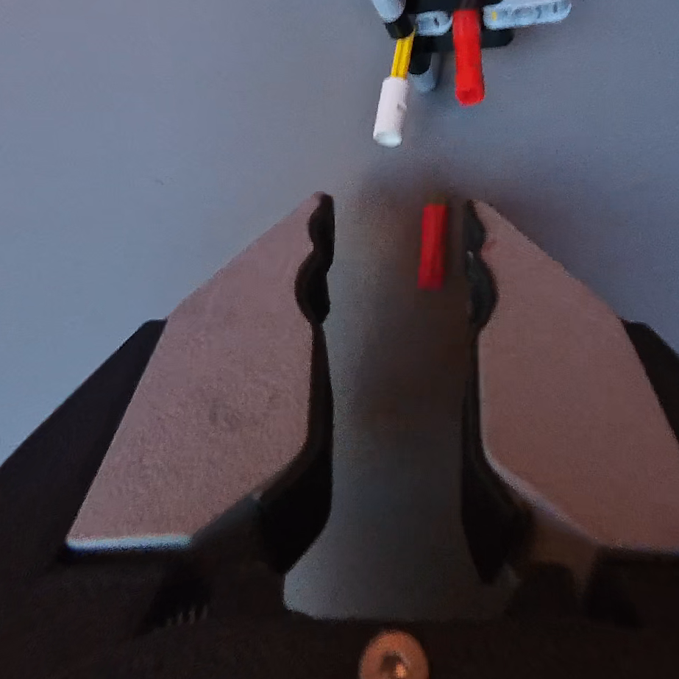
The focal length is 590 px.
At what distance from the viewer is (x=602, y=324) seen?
0.090 metres

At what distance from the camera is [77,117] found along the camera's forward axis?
6.47 inches

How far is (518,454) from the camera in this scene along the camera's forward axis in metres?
0.073

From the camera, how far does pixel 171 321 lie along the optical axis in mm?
98

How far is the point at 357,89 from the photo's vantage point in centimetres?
17.2

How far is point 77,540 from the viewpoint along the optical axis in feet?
0.231

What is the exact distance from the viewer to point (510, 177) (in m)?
0.172
